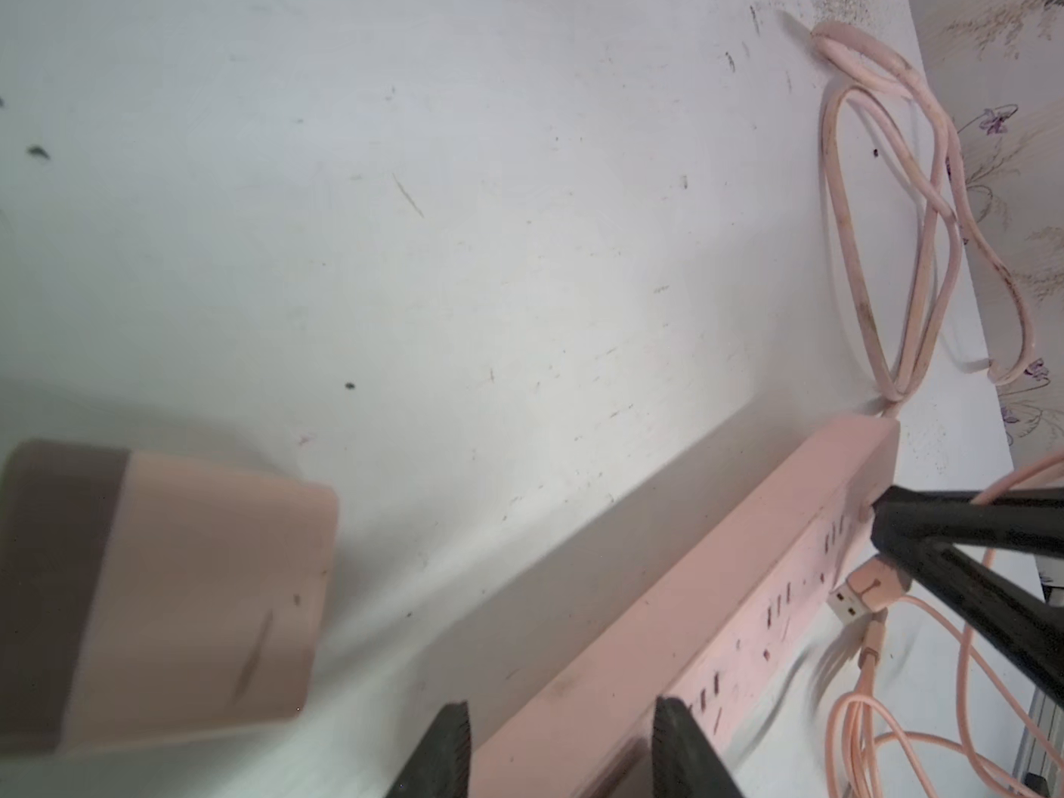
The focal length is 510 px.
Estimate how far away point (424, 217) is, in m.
0.137
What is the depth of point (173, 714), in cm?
7.7
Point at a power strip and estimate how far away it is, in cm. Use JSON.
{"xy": [703, 638], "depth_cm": 13.2}
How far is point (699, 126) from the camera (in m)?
0.216
